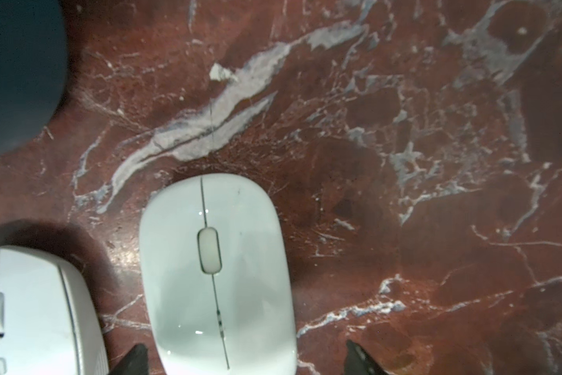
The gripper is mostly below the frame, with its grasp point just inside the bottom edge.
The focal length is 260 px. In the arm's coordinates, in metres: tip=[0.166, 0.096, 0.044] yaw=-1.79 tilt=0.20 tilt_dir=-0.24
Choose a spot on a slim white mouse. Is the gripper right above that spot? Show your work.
Slim white mouse: at (217, 292)
Spot straight below the gripper: (248, 338)
Gap right in the image ≈ -0.012 m
Gap up in the image ≈ 0.018 m
Image right, in the arm's axes = (cos(yaw), sin(yaw)) = (cos(-1.79), sin(-1.79)) = (-0.217, -0.976)
Image up, in the arm's axes = (-sin(yaw), cos(yaw)) = (0.976, -0.217)
Move = gap right × image right + gap up × image up = -0.012 × (-0.217, -0.976) + 0.018 × (0.976, -0.217) = (0.020, 0.008) m
Target = tip + move = (0.166, 0.096) + (0.020, 0.008) = (0.186, 0.104) m
Length of the move = √(0.020² + 0.008²) = 0.022 m
Lined up (within 0.02 m)? 0.022 ≥ 0.02, so no
